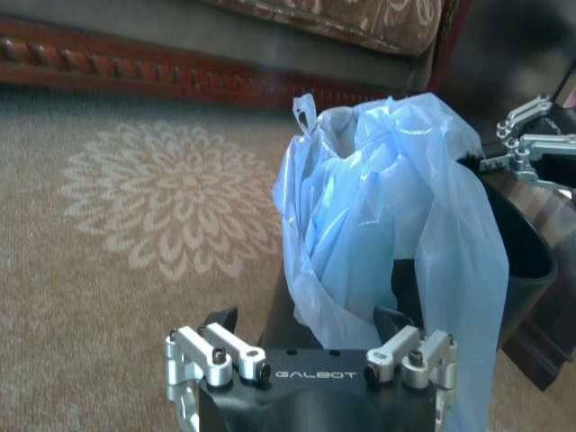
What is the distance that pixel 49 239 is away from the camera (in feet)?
1.405

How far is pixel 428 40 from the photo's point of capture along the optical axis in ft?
3.445

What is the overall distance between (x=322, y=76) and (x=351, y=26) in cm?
16.6

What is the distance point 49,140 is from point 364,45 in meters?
0.825

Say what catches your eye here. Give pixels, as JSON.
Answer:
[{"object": "garbage bag", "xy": [379, 216]}]

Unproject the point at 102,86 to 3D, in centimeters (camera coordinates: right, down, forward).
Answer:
(-38.7, -20.2, 59.2)

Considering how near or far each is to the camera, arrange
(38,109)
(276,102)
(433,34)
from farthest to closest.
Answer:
(433,34) → (276,102) → (38,109)

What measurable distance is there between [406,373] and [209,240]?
46.0 cm

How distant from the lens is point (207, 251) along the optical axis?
1.689 ft

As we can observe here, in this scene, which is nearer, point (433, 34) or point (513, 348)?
point (513, 348)

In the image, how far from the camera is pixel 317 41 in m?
0.857

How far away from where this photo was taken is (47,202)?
0.470 metres

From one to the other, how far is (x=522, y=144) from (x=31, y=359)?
55.6cm

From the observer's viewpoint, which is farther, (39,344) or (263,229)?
(263,229)

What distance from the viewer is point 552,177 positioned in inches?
11.33

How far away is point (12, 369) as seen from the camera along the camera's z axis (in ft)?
1.032

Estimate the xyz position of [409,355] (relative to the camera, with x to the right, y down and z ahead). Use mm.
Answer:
(50, 44, 124)

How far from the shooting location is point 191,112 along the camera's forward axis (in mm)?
854
